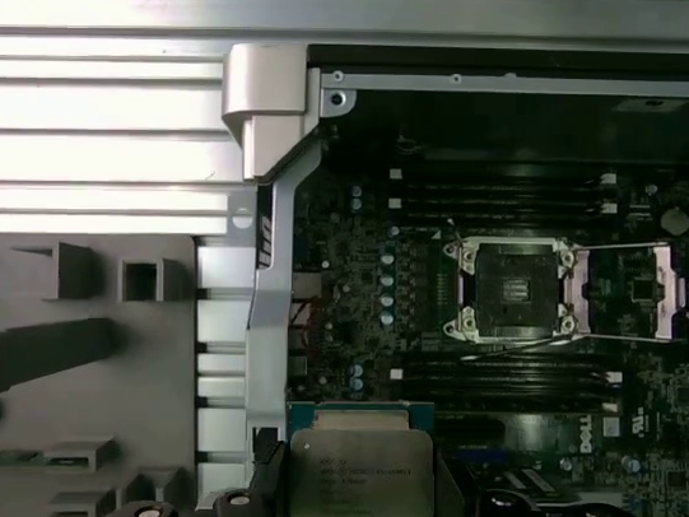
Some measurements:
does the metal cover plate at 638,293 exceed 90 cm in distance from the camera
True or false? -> false
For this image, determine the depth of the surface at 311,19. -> 38.6 cm
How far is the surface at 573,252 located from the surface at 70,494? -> 39.2 cm
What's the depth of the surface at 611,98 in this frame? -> 22.2 cm
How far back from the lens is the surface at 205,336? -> 36.8 cm
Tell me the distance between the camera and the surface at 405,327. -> 35.5 cm
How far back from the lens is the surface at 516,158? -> 35.6 cm
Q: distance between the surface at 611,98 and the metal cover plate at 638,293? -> 19.4 cm
